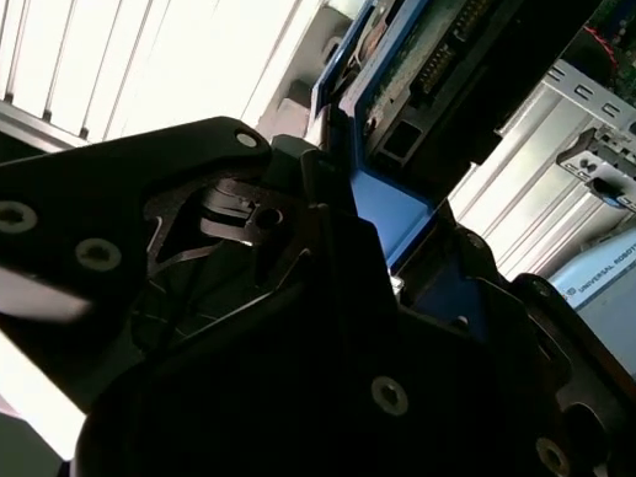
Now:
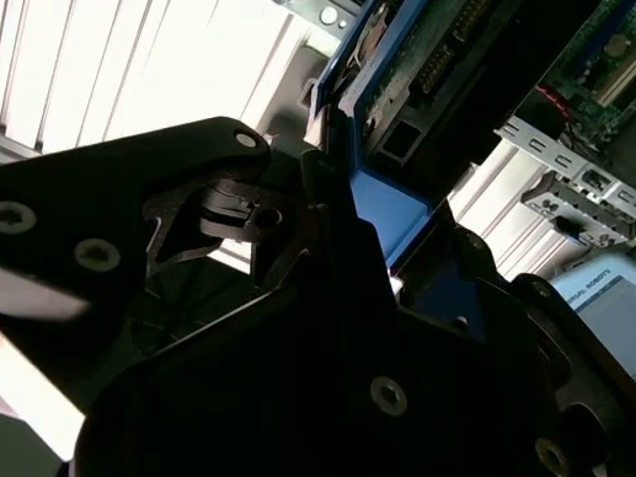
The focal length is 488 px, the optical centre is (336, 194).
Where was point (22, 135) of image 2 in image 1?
[30, 105]
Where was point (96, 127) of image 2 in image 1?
[107, 95]
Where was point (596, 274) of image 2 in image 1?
[624, 249]
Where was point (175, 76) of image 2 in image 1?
[189, 41]
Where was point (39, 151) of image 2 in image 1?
[48, 122]
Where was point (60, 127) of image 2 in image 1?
[69, 98]
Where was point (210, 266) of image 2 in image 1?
[215, 258]
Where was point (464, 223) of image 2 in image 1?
[487, 196]
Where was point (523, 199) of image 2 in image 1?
[558, 160]
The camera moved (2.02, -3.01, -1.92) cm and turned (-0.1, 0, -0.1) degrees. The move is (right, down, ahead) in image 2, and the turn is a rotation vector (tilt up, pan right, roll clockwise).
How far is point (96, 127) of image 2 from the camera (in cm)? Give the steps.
Same point in image 1: (107, 95)
Lens distortion: small
Corrected for the turn = (107, 95) rotated by (0.1, 0, 0.1) degrees = (107, 94)
Shift in y = 94 − 127 = -33 px
Pixels from centre = 94 − 194 = -100 px
Depth = (focal length × move down − pixels from centre × move ahead) / shift = (488 × (-3.01) − (-100) × (-1.92)) / (-33) = (-1468.88 − 192) / (-33) = -1660.88 / (-33) = 50.3 cm
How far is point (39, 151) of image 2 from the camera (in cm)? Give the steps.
Same point in image 1: (48, 122)
Lens distortion: small
Corrected for the turn = (48, 122) rotated by (0.1, 0, 0.1) degrees = (48, 121)
Shift in y = 121 − 151 = -30 px
Pixels from centre = 121 − 194 = -73 px
Depth = (focal length × move down − pixels from centre × move ahead) / shift = (488 × (-3.01) − (-73) × (-1.92)) / (-30) = (-1468.88 − 140.16) / (-30) = -1609.04 / (-30) = 53.6 cm
